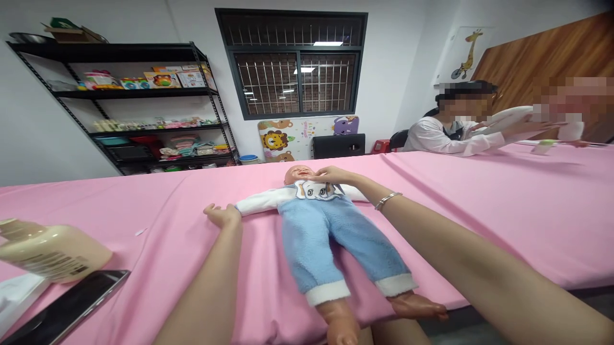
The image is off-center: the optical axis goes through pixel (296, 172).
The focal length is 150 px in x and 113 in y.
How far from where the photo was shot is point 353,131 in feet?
8.34

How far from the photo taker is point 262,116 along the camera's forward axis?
2.33 metres

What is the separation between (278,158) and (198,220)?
1985mm

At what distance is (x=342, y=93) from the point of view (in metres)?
2.36

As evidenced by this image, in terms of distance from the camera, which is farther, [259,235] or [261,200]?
[261,200]

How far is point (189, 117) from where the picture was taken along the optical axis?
6.766ft

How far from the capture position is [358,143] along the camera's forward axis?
97.83 inches

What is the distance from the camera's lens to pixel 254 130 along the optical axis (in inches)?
86.64

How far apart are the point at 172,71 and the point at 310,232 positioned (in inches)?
94.90

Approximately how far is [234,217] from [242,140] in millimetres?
2169

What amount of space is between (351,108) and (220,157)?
219.7cm

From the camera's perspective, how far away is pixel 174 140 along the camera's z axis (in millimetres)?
2203

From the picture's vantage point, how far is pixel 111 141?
190.0 centimetres

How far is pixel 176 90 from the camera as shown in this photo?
173.1cm

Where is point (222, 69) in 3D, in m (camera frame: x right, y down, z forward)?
(-0.903, -1.668, 1.868)

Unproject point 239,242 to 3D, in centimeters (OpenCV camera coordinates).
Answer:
(-11.2, 18.3, 29.9)

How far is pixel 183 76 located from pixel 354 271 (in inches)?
93.61

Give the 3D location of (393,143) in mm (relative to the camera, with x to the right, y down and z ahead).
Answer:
(806, -317, 1279)

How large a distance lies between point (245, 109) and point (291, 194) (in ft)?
7.16

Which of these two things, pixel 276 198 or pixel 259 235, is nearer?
pixel 259 235

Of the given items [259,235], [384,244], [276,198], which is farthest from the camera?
[276,198]

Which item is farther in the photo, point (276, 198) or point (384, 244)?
point (276, 198)

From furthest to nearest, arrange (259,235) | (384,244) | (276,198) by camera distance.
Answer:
(276,198) > (259,235) > (384,244)
